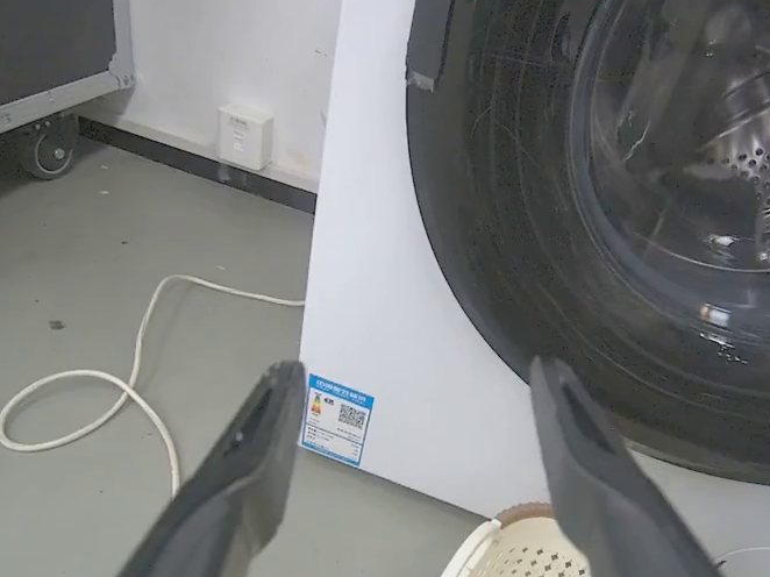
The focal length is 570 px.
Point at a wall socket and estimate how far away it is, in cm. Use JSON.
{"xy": [244, 125], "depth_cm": 104.3}
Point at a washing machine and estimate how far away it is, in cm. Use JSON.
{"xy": [756, 171], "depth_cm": 37.7}
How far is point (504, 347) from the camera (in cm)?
43.1
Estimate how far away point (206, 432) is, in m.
0.662
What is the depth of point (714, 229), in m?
0.402
